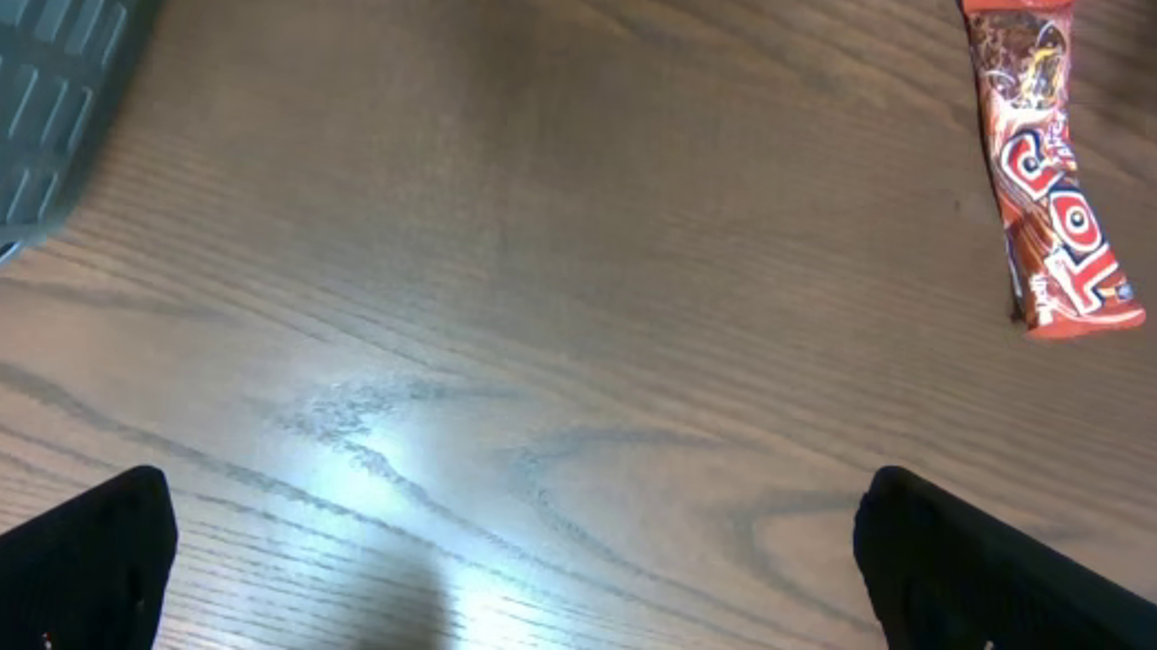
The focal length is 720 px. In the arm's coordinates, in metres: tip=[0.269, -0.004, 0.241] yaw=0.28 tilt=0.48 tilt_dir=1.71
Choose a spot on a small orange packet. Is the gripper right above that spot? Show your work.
Small orange packet: at (1076, 302)
Spot straight below the gripper: (469, 329)
Offset right in the picture ≈ 0.304 m
Offset up in the picture ≈ 0.017 m
Picture right, in the arm's axes = (cos(yaw), sin(yaw)) = (cos(0.28), sin(0.28)) = (0.961, 0.276)
Picture up, in the arm's axes = (-sin(yaw), cos(yaw)) = (-0.276, 0.961)
Move = offset right × picture right + offset up × picture up = 0.304 × (0.961, 0.276) + 0.017 × (-0.276, 0.961) = (0.287, 0.100) m
Goal = tip + move = (0.269, -0.004) + (0.287, 0.100) = (0.556, 0.096) m
Length of the move = √(0.287² + 0.100²) = 0.304 m
Lined up (within 0.02 m)? 0.304 ≥ 0.02, so no
